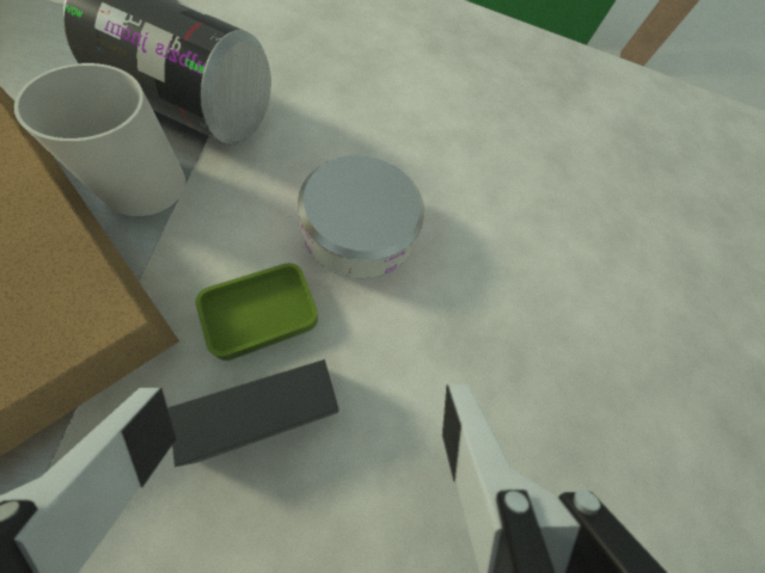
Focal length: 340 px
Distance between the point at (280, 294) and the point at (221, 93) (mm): 137
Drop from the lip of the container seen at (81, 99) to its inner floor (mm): 63
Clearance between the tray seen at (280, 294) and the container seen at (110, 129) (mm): 75
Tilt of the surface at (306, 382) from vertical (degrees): 90
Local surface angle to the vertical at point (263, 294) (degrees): 90
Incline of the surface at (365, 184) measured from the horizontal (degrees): 0
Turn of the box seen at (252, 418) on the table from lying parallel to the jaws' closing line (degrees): 18
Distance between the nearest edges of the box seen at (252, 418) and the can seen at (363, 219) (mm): 63
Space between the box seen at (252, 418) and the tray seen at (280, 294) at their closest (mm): 22
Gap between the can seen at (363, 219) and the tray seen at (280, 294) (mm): 14
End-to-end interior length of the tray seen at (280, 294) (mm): 61
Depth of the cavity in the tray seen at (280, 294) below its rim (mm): 9
